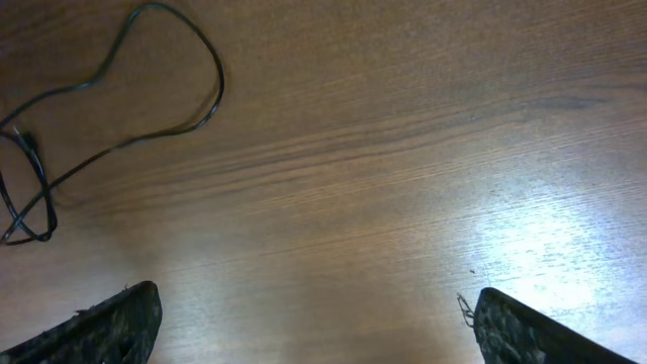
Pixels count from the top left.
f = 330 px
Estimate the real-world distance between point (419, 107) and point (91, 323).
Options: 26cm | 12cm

26cm

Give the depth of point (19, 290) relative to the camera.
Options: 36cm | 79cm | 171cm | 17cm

36cm

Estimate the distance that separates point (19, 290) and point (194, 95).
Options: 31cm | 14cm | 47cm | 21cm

31cm

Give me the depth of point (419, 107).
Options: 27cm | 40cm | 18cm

27cm

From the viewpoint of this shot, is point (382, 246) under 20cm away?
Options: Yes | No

No

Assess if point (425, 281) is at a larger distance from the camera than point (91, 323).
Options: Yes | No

Yes

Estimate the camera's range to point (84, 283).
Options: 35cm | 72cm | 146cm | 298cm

35cm

